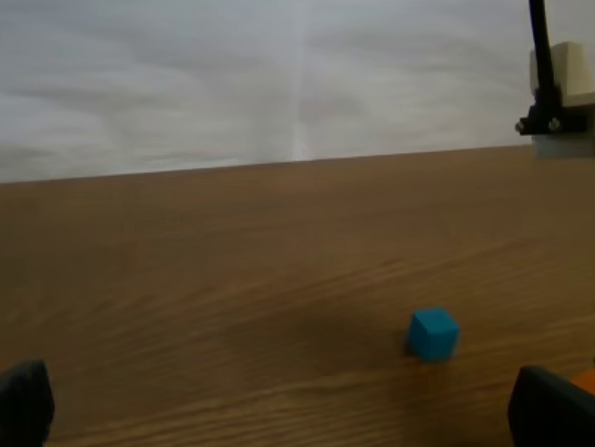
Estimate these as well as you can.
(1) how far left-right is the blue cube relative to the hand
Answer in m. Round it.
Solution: right: 0.10 m
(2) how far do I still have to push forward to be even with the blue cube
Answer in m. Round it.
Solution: 0.21 m
